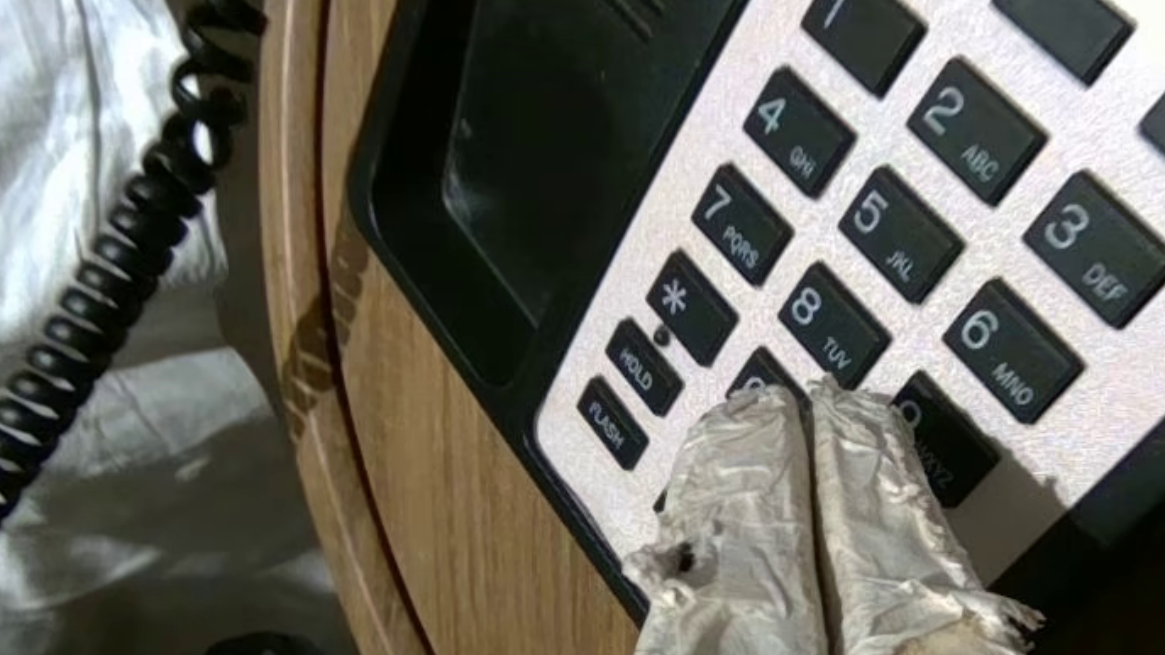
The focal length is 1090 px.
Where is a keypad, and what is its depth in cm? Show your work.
Pixel: (827, 320)
Opposite edges: (795, 286), (870, 367)
Size in pixels = √((870 - 795)² + (367 - 286)²) = 110 px
Actual size ≈ 1.5 cm
Depth = focal length · actual size / size in pixels = 1090 · 1.5 / 110 = 14.9 cm
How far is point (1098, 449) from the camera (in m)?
0.119
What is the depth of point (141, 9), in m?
0.372
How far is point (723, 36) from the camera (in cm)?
14.3
